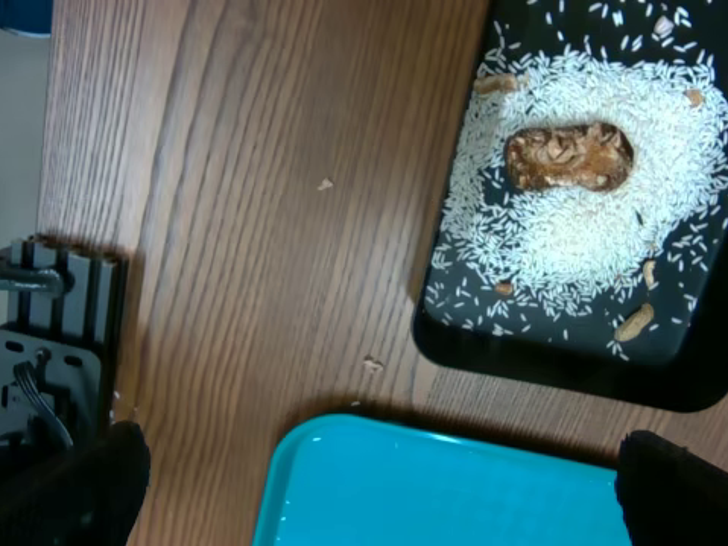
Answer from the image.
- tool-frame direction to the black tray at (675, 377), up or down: down
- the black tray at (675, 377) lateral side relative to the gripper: right
